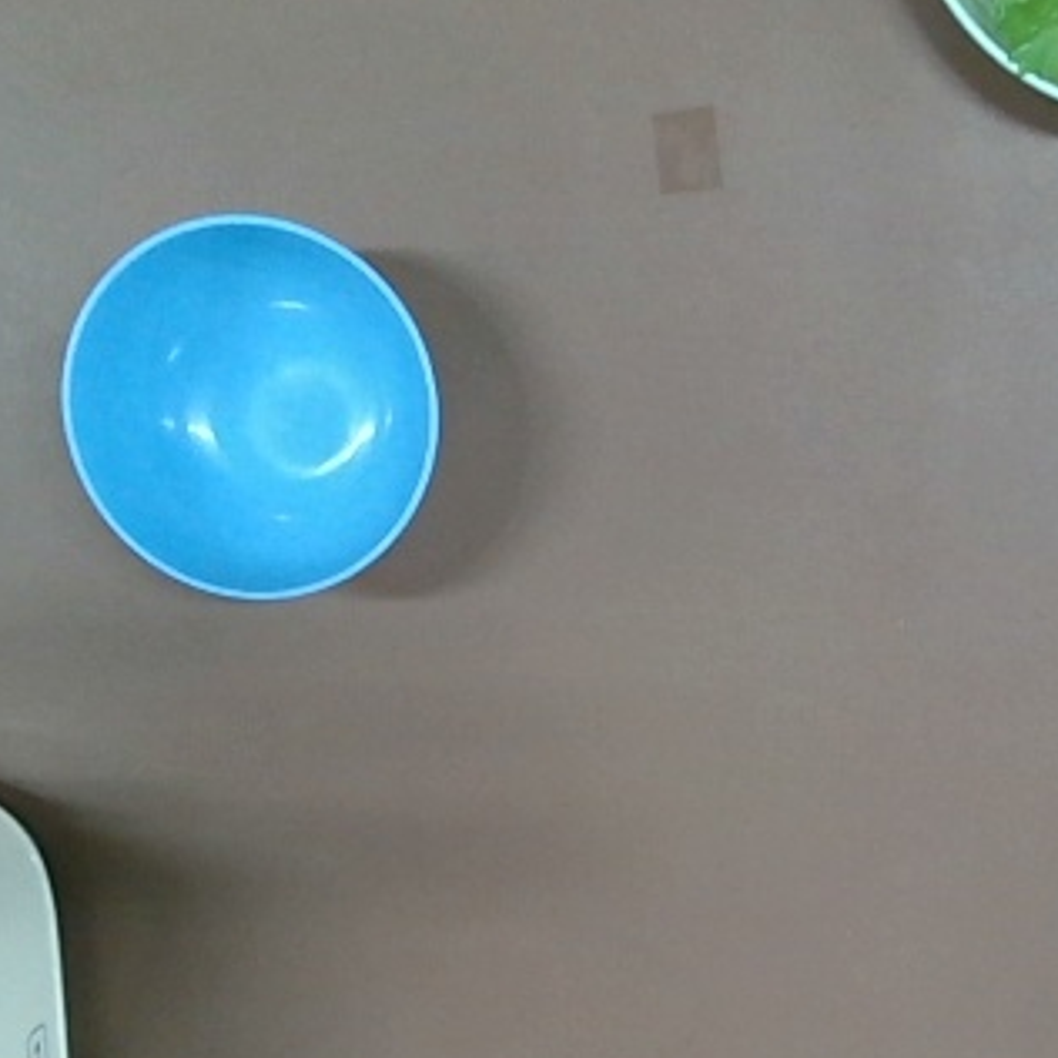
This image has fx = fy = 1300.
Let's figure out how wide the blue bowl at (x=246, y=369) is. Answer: roughly 13.4 centimeters
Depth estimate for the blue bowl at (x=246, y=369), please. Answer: roughly 50.4 centimeters
